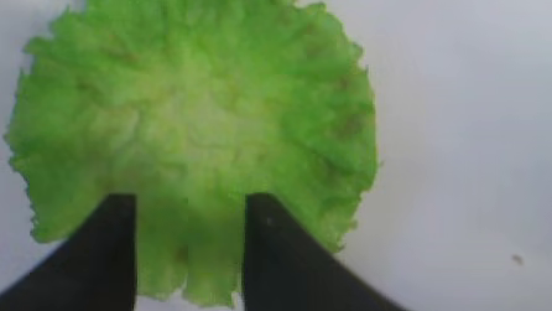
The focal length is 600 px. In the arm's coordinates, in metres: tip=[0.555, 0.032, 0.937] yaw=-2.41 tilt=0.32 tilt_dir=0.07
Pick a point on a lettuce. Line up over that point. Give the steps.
Lettuce: at (189, 93)
Where the gripper would land: (248, 152)
Offset right in the picture: about -0.019 m
Offset up in the picture: about 0.019 m
Picture right, in the arm's axes = (cos(yaw), sin(yaw)) = (cos(-2.41), sin(-2.41)) = (-0.744, -0.668)
Picture up, in the arm's axes = (-sin(yaw), cos(yaw)) = (0.668, -0.744)
Move = offset right * picture right + offset up * picture up = -0.019 * (-0.744, -0.668) + 0.019 * (0.668, -0.744) = (0.027, -0.001) m
New position = tip + move = (0.555, 0.032) + (0.027, -0.001) = (0.582, 0.031) m
Distance to move = sqrt(0.027^2 + (-0.001)^2) = 0.027 m
Lined up already (within 0.02 m)? 0.027 >= 0.02, so no
